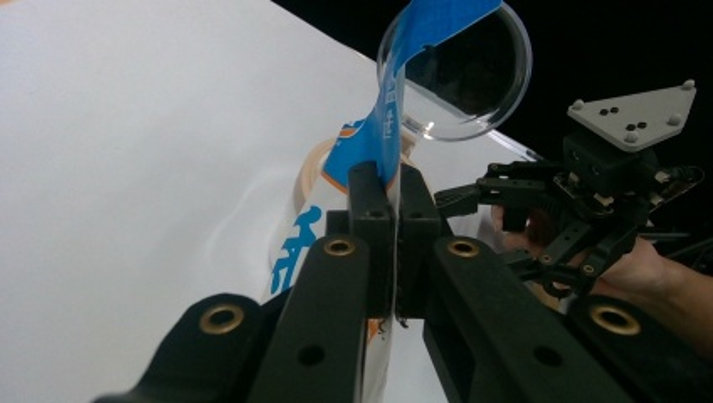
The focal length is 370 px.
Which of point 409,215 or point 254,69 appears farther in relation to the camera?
point 254,69

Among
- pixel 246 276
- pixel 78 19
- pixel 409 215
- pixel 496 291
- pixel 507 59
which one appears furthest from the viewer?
pixel 78 19

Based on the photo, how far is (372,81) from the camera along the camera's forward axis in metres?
0.415

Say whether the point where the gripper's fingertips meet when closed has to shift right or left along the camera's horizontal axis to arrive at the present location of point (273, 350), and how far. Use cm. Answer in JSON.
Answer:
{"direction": "left", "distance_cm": 1.7}

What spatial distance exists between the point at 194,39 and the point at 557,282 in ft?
1.200

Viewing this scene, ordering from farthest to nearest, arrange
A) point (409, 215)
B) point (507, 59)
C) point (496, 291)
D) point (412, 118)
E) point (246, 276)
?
point (246, 276) → point (412, 118) → point (507, 59) → point (409, 215) → point (496, 291)

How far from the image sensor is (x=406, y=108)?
8.60 inches

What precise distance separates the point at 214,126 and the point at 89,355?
181 mm

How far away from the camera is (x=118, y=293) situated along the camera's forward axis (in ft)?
0.690

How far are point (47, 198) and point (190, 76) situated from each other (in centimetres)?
15.1

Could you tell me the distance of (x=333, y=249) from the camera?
0.262 ft

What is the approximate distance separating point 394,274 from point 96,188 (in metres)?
0.234

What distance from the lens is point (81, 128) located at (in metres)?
0.256

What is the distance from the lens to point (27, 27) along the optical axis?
284mm

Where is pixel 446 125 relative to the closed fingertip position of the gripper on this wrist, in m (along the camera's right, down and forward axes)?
(0.048, -0.040, 0.105)

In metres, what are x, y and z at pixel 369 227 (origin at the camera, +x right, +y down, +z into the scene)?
(0.003, 0.006, 0.085)

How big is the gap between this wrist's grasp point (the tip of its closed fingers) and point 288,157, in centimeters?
21.5

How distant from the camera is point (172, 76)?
1.020ft

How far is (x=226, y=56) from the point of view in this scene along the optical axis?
34.8cm

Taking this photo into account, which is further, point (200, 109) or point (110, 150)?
point (200, 109)

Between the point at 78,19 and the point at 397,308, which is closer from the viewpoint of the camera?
the point at 397,308

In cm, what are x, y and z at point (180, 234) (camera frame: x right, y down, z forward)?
(-11.7, 2.2, 24.2)

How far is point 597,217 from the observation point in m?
0.232

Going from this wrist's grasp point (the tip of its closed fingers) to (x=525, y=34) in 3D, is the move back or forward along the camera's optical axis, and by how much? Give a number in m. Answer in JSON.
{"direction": "forward", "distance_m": 0.069}

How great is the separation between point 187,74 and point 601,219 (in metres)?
0.340

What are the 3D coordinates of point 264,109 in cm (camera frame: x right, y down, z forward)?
(-8.3, -8.3, 33.0)

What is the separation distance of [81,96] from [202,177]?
10.9cm
